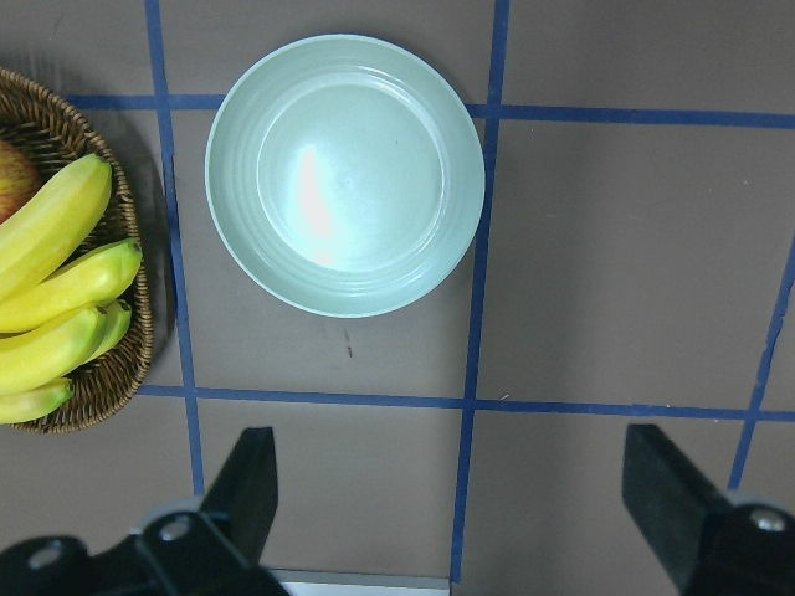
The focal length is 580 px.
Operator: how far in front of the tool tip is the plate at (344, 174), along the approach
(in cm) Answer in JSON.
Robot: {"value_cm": 28.3}
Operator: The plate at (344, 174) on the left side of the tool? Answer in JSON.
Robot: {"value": true}
